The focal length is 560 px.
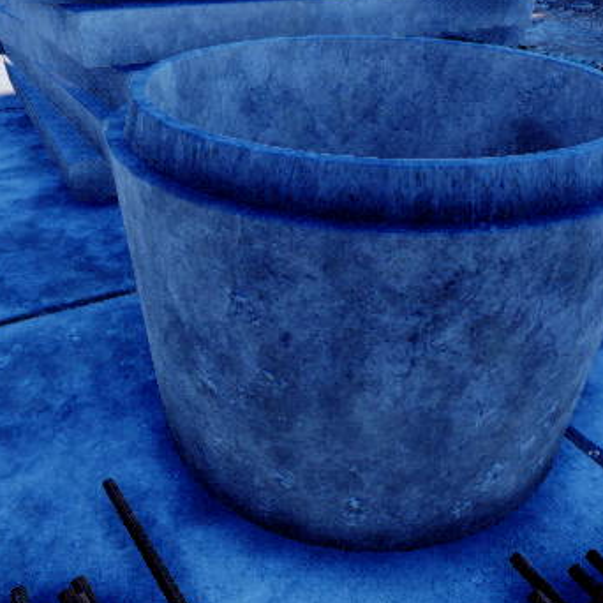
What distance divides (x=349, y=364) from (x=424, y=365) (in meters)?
0.18

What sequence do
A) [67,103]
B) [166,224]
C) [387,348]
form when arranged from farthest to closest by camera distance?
1. [67,103]
2. [166,224]
3. [387,348]

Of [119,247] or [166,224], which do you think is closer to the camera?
[166,224]

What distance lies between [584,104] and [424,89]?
2.38ft

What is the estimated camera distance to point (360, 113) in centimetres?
260

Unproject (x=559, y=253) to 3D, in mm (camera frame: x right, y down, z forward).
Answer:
(586, -105, 1263)

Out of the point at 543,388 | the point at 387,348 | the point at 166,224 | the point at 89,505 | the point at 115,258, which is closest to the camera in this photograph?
the point at 387,348

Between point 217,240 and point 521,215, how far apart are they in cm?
68

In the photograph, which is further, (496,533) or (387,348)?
(496,533)

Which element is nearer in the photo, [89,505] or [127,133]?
[127,133]

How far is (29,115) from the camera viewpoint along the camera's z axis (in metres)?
5.83

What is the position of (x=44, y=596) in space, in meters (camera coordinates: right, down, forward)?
(-0.78, 0.91, 1.69)

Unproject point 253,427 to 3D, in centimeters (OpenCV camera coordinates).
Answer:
(-14, 37, 162)

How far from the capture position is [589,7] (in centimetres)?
1447

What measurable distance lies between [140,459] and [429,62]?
2.00 m

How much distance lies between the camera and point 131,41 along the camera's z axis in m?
3.68

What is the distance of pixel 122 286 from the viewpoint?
3198 millimetres

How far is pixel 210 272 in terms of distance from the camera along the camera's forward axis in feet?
4.58

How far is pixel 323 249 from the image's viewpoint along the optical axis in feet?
4.01

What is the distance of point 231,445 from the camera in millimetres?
1729

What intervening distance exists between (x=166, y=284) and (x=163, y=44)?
278cm

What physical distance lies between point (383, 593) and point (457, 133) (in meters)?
1.89

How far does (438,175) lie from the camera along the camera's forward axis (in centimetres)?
119
